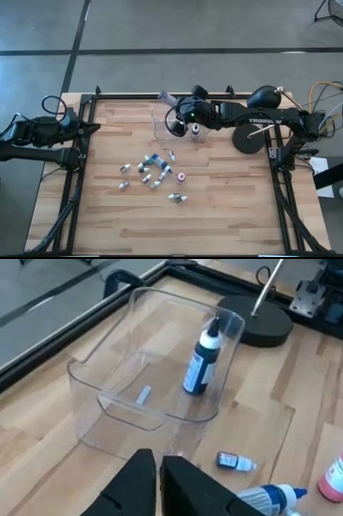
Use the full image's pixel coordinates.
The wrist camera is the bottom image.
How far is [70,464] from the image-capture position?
0.409m

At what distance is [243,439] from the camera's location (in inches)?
19.73

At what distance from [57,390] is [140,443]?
0.165 m

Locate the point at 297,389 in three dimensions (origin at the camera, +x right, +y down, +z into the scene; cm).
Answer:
(20.0, 0.4, 61.2)

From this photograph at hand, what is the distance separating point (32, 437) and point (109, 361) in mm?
188

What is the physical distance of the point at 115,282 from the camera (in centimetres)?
73.9

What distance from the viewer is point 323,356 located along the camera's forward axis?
2.279 ft

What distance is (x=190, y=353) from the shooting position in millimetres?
612

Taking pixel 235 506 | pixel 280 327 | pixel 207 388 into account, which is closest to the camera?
pixel 235 506

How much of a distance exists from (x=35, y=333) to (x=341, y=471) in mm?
1853

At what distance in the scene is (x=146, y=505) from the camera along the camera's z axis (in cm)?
7.0

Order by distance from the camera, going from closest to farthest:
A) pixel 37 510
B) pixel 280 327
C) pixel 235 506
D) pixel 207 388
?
pixel 235 506
pixel 37 510
pixel 207 388
pixel 280 327

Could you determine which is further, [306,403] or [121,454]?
[306,403]

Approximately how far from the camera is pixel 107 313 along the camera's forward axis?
66.0 cm

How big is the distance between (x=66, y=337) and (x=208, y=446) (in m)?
0.283

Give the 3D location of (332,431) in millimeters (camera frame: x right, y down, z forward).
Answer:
(229, 65, 551)

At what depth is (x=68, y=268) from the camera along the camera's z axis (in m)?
2.583

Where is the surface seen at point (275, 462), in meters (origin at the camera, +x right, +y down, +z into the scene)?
(0.132, 0.098, 0.482)

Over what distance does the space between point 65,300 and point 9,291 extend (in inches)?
14.25

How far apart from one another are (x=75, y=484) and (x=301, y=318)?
57.7 cm

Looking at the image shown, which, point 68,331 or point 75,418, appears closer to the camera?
point 75,418

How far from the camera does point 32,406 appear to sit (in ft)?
1.514

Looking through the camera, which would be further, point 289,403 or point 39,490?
point 289,403
